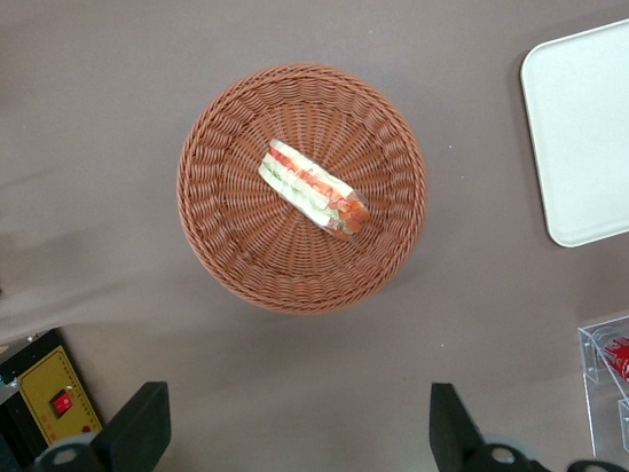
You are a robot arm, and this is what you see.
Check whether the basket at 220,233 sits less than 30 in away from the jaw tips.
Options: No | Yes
Yes
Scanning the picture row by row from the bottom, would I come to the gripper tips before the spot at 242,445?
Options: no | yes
no
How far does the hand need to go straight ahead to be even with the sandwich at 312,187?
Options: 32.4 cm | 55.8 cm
32.4 cm
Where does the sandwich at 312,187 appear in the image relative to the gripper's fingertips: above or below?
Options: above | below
above
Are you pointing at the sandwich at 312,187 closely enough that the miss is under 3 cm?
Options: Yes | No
No
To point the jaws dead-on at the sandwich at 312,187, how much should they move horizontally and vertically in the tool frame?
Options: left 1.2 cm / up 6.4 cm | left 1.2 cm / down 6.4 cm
left 1.2 cm / up 6.4 cm
